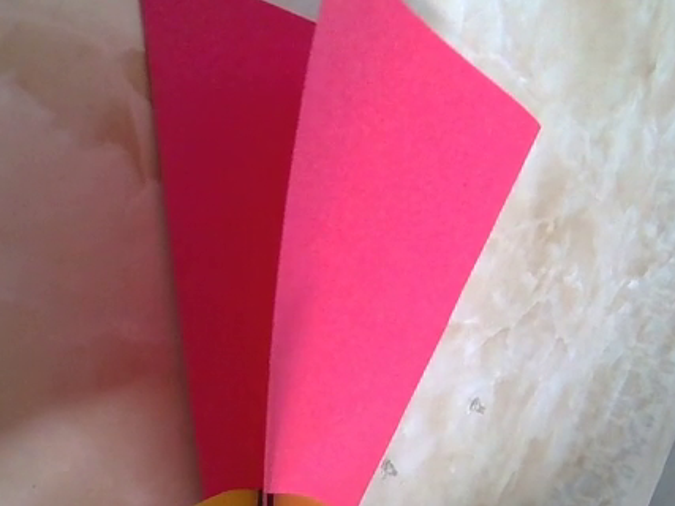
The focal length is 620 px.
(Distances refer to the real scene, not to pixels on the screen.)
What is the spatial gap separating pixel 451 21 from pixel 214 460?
0.12 meters

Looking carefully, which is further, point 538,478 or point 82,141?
point 538,478

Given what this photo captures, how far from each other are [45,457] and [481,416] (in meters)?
0.18

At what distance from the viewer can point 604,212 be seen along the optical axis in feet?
0.92

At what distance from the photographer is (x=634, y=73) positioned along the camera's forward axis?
0.857ft

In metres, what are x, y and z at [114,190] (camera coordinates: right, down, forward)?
(-0.037, -0.010, 0.101)

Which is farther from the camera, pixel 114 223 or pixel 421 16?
pixel 421 16

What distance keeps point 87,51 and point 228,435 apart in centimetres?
7.6

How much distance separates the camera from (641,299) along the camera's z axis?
0.36 meters

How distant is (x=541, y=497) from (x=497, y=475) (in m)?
0.08

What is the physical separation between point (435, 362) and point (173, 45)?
0.442 feet

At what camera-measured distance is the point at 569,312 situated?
0.28 metres

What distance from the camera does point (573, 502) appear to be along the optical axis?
380mm

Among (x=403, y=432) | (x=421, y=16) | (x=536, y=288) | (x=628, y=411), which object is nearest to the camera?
(x=421, y=16)

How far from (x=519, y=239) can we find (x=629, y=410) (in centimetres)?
25.9

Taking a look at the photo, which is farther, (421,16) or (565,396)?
(565,396)

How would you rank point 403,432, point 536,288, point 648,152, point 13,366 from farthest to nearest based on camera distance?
point 648,152 → point 536,288 → point 403,432 → point 13,366

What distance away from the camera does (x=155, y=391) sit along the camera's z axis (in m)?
0.12

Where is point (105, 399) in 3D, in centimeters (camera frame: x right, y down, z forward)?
(-4.3, 2.7, 10.9)

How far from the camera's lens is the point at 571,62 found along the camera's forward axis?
21.6 cm

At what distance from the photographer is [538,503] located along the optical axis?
32.9cm

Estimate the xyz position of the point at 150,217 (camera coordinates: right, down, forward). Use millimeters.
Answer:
(-33, -6, 107)

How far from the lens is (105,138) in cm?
9.7
